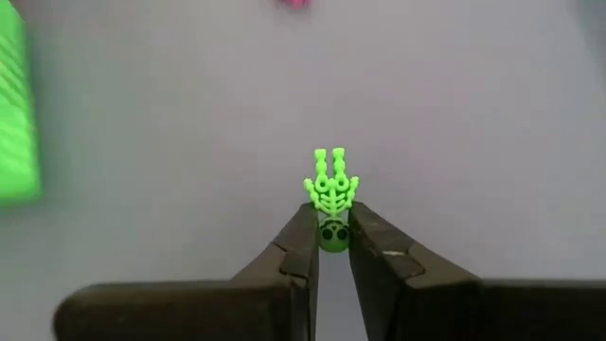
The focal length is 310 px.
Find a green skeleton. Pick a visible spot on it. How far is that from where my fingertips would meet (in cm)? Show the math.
Where the fingertips would meet: at (330, 222), depth: about 10.9 cm
Green skeleton: at (330, 193), depth: about 10.3 cm
Forward = object depth - fingertip depth = 10.3 - 10.9 = -0.6 cm
Right of the fingertips: about 0.0 cm
Down from the fingertips: about -1.1 cm
Total distance = sqrt(forward^2 + right^2 + down^2) = sqrt((-0.6)^2 + 0.0^2 + (-1.1)^2) = 1.3 cm
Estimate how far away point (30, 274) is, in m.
0.125
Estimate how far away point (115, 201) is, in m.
0.132
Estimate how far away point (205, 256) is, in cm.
12.7
